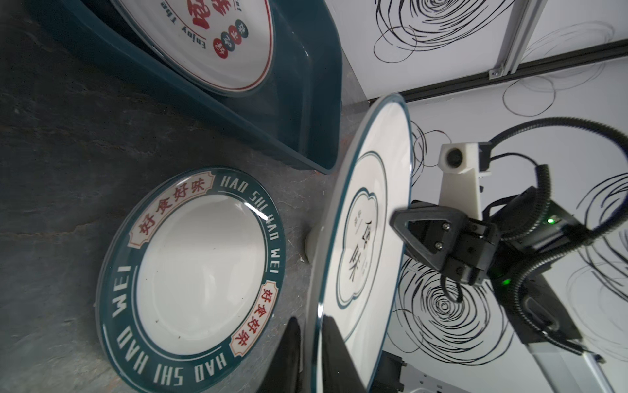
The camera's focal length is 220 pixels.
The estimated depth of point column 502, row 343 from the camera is 60.6 centimeters.
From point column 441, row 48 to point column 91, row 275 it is 85.2 centimeters.
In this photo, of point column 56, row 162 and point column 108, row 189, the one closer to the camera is point column 56, row 162.
